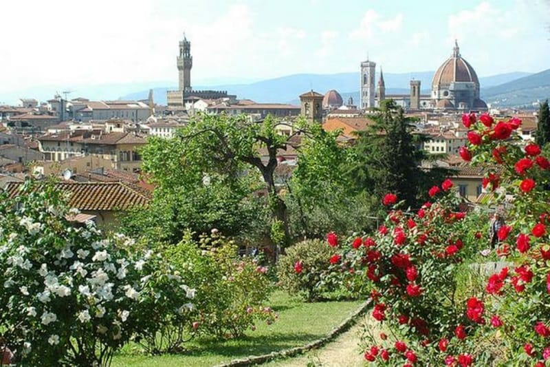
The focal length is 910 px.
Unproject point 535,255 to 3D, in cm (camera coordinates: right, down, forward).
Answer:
(162, 45, 563)

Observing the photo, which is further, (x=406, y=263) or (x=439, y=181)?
(x=439, y=181)

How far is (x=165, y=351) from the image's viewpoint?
10.0 meters

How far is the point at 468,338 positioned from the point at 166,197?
15619 mm

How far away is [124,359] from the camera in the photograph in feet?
31.7

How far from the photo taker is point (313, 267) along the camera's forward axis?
46.5ft

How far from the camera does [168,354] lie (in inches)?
388

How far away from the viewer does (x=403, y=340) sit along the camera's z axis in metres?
7.50

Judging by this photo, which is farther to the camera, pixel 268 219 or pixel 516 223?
pixel 268 219

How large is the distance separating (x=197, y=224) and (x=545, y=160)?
14338 millimetres

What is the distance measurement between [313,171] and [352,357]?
704 inches

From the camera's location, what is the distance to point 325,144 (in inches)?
1066

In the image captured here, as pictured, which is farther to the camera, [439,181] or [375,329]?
[439,181]

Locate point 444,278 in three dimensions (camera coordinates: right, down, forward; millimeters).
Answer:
(1255, 702, 6711)

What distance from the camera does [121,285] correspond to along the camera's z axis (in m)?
6.61

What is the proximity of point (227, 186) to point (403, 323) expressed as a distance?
16.2 metres

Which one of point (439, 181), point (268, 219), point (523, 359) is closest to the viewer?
point (523, 359)

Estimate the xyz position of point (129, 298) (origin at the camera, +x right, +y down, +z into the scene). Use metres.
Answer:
(-1.05, 0.83, 6.56)

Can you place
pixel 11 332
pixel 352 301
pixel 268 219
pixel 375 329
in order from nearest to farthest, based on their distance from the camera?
pixel 11 332, pixel 375 329, pixel 352 301, pixel 268 219

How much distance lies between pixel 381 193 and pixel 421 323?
22.8 m

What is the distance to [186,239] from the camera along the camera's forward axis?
37.9 ft

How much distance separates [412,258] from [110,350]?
8.08ft

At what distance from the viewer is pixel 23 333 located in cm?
630
